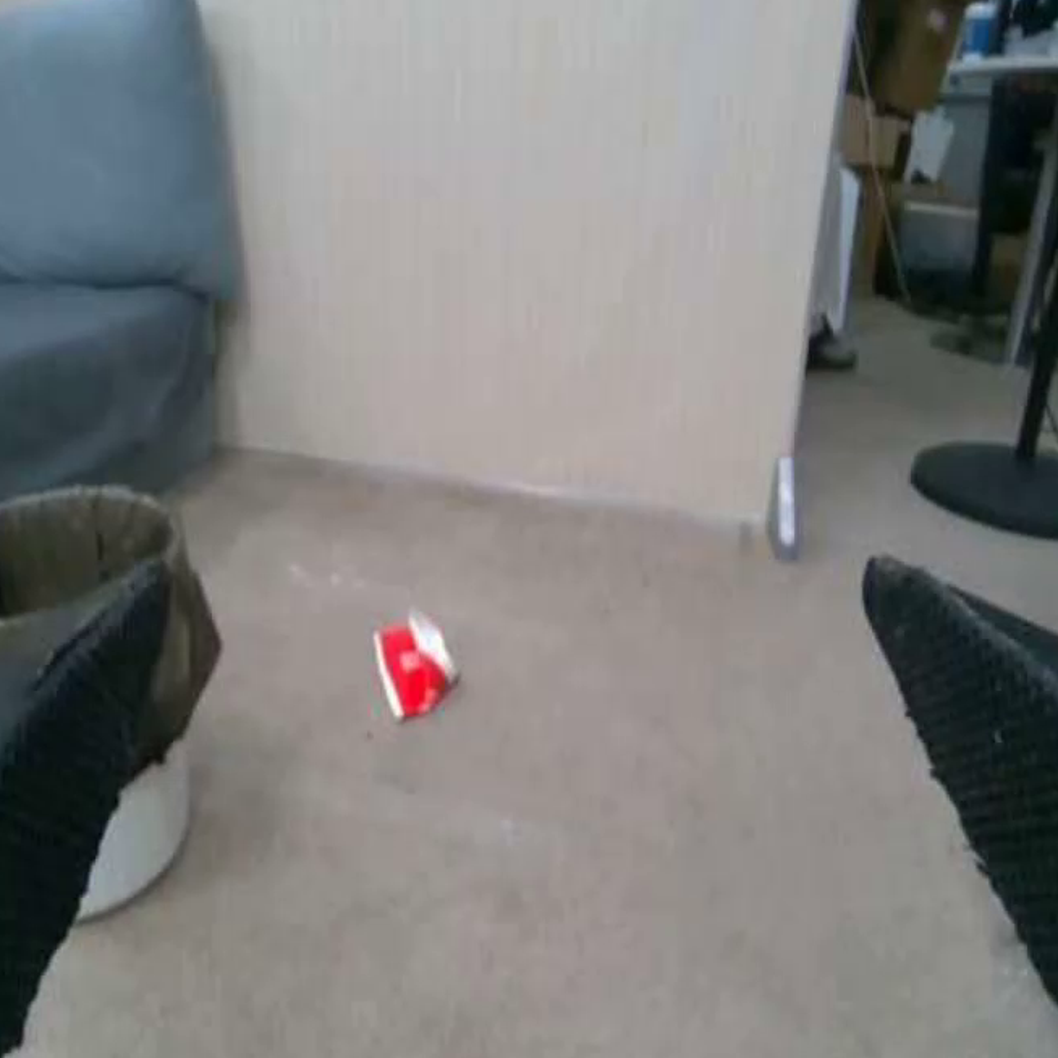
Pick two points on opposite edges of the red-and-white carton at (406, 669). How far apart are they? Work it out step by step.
Physical size ~ 10.1 cm
Edge pixels: (379, 681), (448, 652)
Size in pixels = sqrt((448 - 379)**2 + (681 - 652)**2) = 75 px
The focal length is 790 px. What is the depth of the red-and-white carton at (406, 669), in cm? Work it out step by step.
Distance = focal length * physical size / size in pixels = 790 * 10.1 / 75 = 106.4 cm
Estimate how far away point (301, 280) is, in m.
1.713
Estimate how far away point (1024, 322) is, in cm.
314.9
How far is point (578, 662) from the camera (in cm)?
115.8
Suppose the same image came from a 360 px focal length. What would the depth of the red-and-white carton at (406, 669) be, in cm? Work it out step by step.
Distance = focal length * physical size / size in pixels = 360 * 10.1 / 75 = 48.5 cm
